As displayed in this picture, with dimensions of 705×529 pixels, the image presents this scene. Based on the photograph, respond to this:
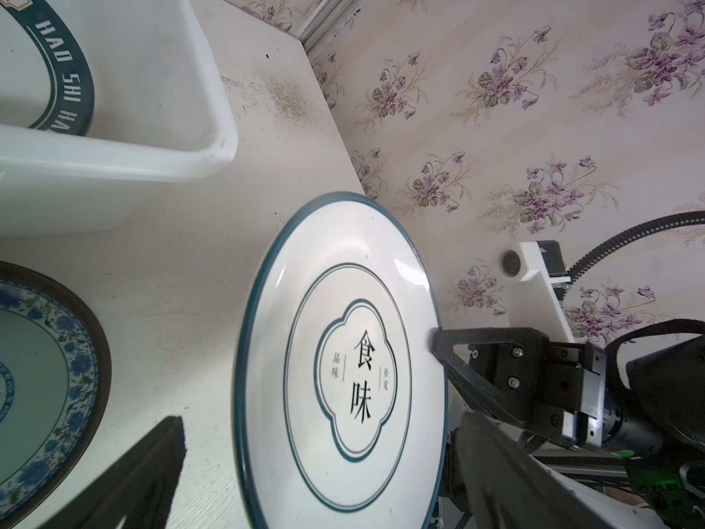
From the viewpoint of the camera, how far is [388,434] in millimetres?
189

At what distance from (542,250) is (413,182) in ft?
1.462

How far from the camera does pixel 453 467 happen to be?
424 millimetres

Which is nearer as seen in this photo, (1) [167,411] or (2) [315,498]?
(2) [315,498]

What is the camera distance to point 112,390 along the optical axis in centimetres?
20.9

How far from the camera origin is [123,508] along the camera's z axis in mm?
62

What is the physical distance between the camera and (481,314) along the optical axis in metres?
0.698

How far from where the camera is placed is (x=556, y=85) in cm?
54.0

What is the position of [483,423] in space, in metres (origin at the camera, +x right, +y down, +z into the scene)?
(0.037, 0.043, 0.090)

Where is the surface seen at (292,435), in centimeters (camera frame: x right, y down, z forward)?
(-2.7, 7.1, 13.0)

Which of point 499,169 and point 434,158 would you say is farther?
point 434,158

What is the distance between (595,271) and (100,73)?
0.768m

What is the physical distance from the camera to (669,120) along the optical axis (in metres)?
0.496

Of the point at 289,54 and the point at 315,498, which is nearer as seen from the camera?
the point at 315,498

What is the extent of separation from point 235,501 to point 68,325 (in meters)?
0.196

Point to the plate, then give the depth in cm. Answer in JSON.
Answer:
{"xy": [342, 366], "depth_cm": 16.7}

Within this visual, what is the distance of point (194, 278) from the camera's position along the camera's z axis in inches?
11.25

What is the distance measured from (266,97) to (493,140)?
17.04 inches
